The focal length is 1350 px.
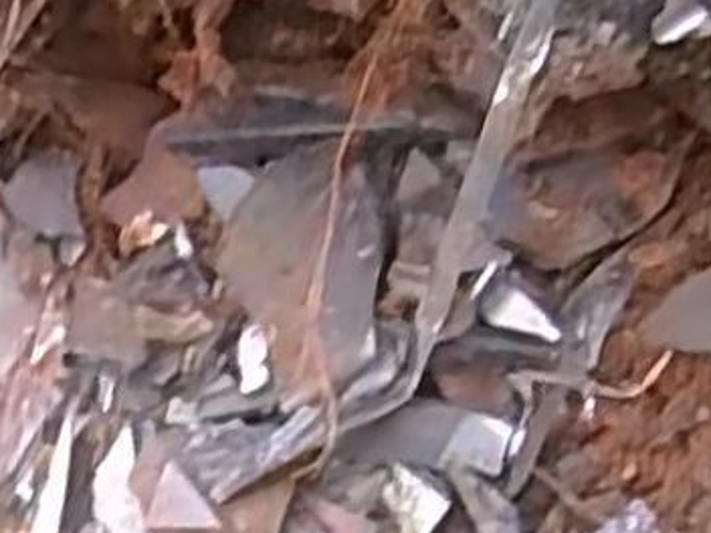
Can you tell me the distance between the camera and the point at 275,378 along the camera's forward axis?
772mm

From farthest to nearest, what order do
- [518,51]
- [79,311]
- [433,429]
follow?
[79,311] → [433,429] → [518,51]

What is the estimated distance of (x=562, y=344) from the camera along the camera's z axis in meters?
0.707

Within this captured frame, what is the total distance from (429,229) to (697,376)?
6.92 inches

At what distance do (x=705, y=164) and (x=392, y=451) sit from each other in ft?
0.758

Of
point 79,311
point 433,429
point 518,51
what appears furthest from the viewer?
point 79,311

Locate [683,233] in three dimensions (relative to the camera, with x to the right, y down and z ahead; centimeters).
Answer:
(17.7, -1.8, 72.2)

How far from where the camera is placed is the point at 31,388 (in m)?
0.841

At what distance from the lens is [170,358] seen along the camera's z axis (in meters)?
0.789

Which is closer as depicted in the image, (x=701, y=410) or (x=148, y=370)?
(x=701, y=410)

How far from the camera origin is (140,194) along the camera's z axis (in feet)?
2.827

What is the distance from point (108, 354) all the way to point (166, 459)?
0.227 ft

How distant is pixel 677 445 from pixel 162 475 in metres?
0.278

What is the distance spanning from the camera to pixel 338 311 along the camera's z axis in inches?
29.30

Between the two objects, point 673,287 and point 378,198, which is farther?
point 378,198

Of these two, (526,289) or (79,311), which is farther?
(79,311)

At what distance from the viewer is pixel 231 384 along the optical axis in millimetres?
782

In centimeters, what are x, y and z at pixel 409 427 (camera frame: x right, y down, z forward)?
(2.9, 8.7, 74.0)

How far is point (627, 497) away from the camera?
28.15 inches

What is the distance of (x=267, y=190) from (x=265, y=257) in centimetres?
4.5

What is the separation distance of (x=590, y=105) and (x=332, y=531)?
0.264 metres

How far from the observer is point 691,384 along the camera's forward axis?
2.245 feet

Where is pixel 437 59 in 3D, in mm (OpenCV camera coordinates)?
(43, -109, 709)
